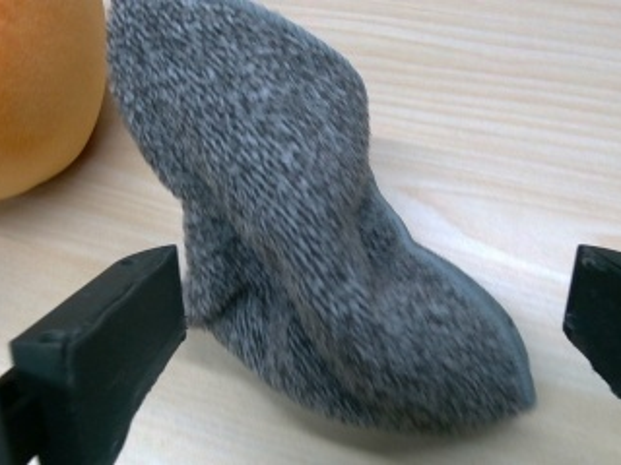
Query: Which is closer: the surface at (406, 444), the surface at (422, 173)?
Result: The nearer one is the surface at (406, 444).
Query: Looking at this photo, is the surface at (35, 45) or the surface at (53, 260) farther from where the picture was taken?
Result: That's the surface at (53, 260).
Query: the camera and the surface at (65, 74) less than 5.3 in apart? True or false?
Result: False.
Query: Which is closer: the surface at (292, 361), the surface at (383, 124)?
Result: The surface at (292, 361), I think.
